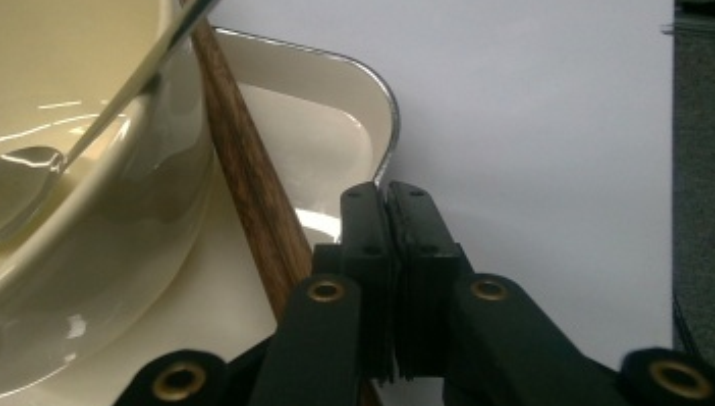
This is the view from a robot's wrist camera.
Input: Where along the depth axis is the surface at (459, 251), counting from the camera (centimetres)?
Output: 7.7 cm
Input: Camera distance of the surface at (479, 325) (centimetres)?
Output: 6.4 cm
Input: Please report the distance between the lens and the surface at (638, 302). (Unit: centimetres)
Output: 11.5 cm
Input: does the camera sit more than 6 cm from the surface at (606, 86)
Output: yes
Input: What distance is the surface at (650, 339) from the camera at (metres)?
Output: 0.111 m
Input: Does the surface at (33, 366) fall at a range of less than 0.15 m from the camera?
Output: yes
